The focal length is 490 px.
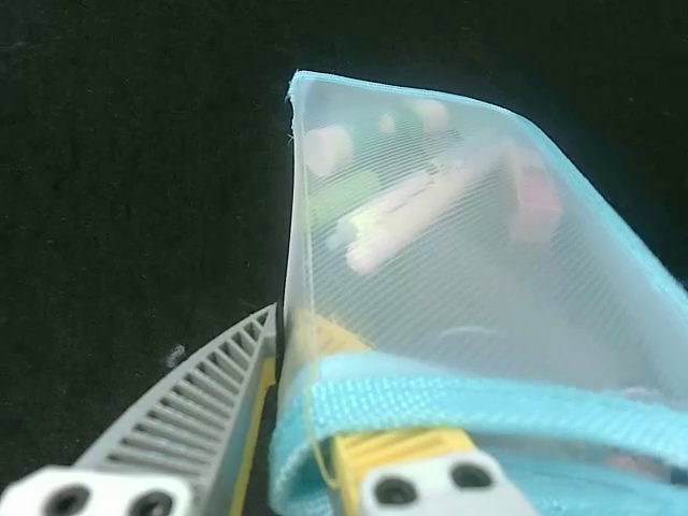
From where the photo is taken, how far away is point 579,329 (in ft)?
0.599

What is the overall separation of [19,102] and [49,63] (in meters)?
0.026

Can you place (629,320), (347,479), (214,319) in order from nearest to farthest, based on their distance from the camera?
(347,479)
(629,320)
(214,319)

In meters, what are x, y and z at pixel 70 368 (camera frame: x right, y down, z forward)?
(-0.129, 0.057, 0.241)

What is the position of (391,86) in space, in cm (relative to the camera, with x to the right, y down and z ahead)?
(3.2, -8.8, 26.0)

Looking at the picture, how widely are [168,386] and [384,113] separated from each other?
0.172 metres

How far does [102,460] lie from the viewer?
0.220 ft

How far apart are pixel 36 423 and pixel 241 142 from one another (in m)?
0.172

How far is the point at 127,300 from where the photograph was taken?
0.814 ft

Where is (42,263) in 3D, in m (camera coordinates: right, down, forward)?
(-0.147, 0.006, 0.248)

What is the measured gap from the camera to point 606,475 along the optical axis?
8.9cm

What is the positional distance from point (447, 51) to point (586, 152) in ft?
0.318

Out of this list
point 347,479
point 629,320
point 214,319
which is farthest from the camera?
point 214,319

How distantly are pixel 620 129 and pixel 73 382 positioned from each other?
0.322 m

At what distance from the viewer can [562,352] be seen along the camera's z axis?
0.176m

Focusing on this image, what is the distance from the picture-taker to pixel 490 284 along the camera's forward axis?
19.1cm

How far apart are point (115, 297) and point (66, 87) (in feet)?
0.385

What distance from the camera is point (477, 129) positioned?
22.7 cm

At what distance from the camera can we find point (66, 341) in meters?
0.243

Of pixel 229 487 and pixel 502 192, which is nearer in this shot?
pixel 229 487

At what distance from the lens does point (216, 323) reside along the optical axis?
0.813ft

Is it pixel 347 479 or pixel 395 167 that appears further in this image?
pixel 395 167

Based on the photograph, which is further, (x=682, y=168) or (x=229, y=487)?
(x=682, y=168)
